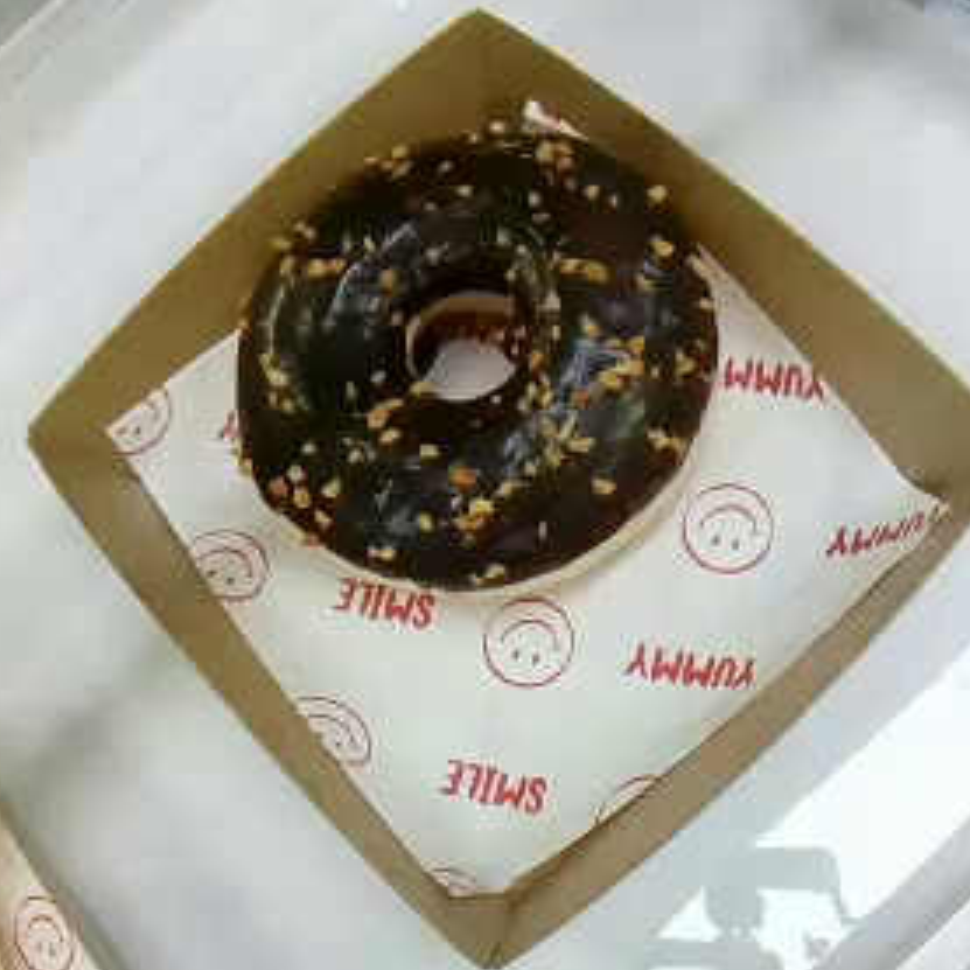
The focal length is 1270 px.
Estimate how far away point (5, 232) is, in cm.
29.0
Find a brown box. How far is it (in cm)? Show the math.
Location: (477, 68)
Edges: (249, 727), (766, 210)
Size in pixels = √((766 - 249)² + (727 - 210)²) = 731 px
Real size ≈ 13.8 cm
Depth = focal length × real size / size in pixels = 1270 × 13.8 / 731 = 24.0 cm
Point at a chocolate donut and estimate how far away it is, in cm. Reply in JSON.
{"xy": [516, 239], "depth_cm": 22.1}
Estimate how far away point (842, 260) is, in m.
0.24
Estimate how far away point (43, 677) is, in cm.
26.8
